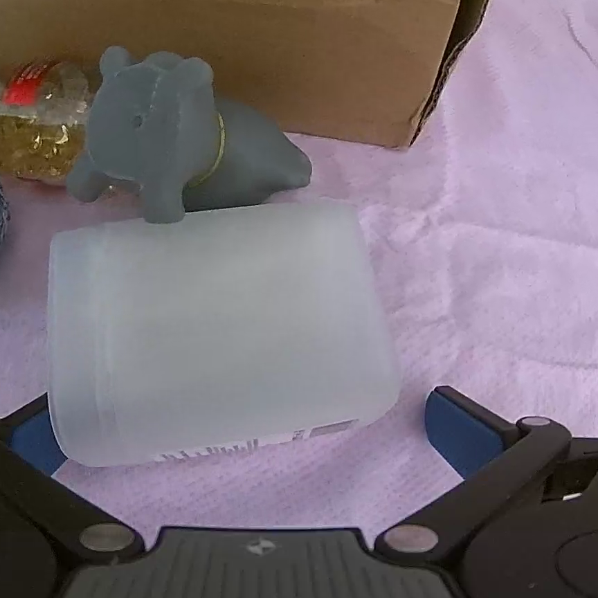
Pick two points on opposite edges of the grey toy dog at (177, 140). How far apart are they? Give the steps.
True size ≈ 6.6 cm
Edges: (87, 115), (310, 178)
Apparent size = √((310 - 87)² + (178 - 115)²) = 232 px
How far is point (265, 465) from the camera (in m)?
0.14
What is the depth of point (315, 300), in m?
0.12
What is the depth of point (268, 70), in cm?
16.9
